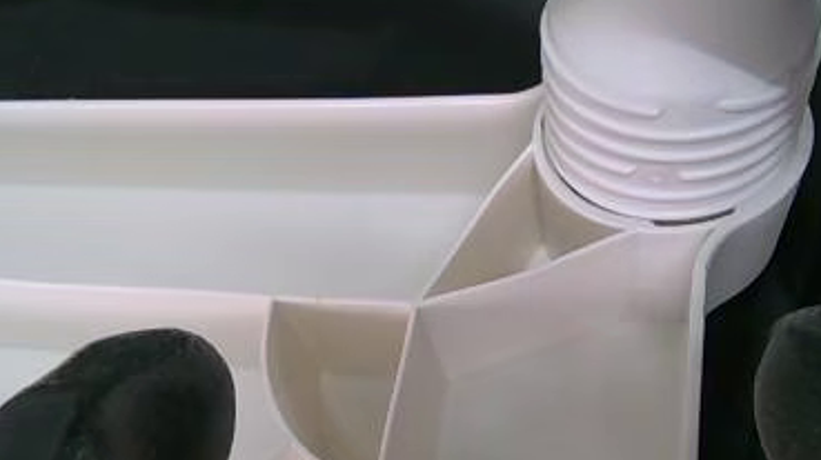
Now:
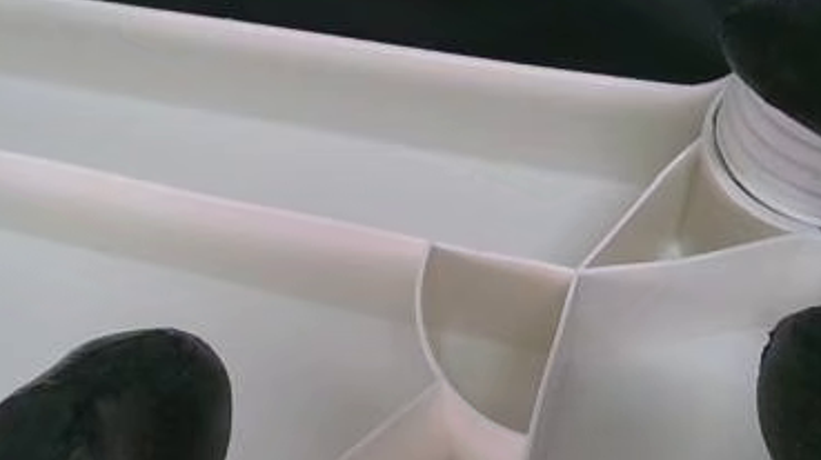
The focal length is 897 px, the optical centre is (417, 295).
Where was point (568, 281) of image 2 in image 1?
[407, 316]
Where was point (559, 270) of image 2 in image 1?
[398, 305]
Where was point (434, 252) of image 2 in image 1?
[277, 307]
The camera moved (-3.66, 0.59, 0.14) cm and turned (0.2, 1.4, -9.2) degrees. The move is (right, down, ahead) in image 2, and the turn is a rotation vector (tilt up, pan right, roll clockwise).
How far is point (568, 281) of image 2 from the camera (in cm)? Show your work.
Same point in image 1: (407, 316)
Lens distortion: small
Without the rotation = (407, 316) rotated by (-0.2, -1.4, 9.2) degrees = (382, 316)
Disparity in x = 382 − 568 = -186 px
Pixels from centre = 382 − 417 = -35 px
Depth = (focal length × move right − pixels from centre × move ahead) ÷ disparity = (897 × (-3.66) − (-35) × 0.14) ÷ (-186) = (-3283.02 − (-4.9)) ÷ (-186) = -3278.12 ÷ (-186) = 17.6 cm
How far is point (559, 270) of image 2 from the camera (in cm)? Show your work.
Same point in image 1: (398, 305)
Lens distortion: small
Without the rotation = (398, 305) rotated by (-0.2, -1.4, 9.2) degrees = (375, 303)
Disparity in x = 375 − 559 = -184 px
Pixels from centre = 375 − 417 = -42 px
Depth = (focal length × move right − pixels from centre × move ahead) ÷ disparity = (897 × (-3.66) − (-42) × 0.14) ÷ (-184) = (-3283.02 − (-5.88)) ÷ (-184) = -3277.14 ÷ (-184) = 17.8 cm
